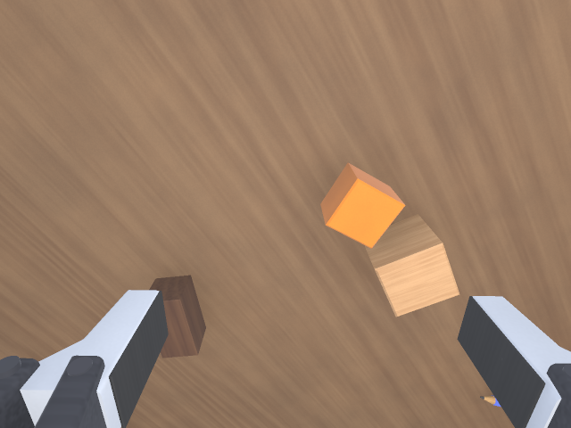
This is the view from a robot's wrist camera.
Input: Depth to the block seen at column 412, row 266, please. Reply in plain English.
Output: The depth is 18.8 cm.
Input: Depth estimate for the cube seen at column 360, row 206, please. Reply in plain English.
Output: Somewhere near 18.1 cm.
Input: Need the camera-distance difference: pixel column 335, row 293 minus pixel column 188, row 84. Reply in plain English.
Output: 6.3 cm.
Input: Which is closer to the camera if you compare pixel column 333, row 363 and pixel column 452, row 179? Reply in plain English.
Output: That would be pixel column 452, row 179.
